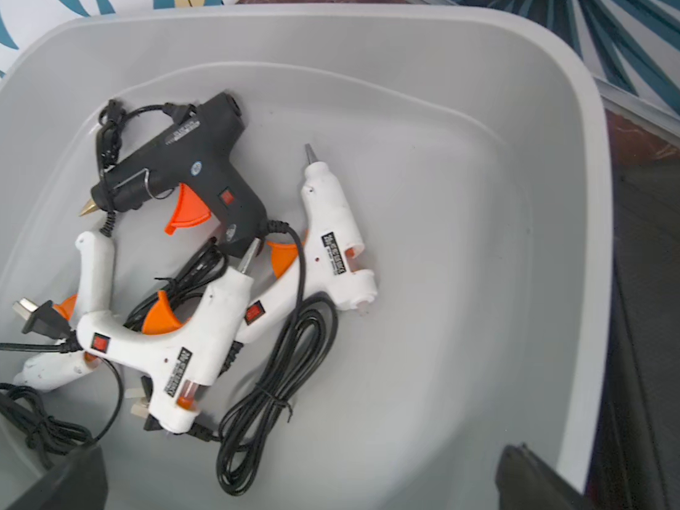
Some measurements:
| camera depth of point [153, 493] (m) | 0.274 |
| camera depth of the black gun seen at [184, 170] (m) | 0.322 |
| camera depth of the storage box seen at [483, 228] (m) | 0.283 |
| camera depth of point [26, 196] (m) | 0.372 |
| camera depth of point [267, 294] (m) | 0.283 |
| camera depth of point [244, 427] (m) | 0.262 |
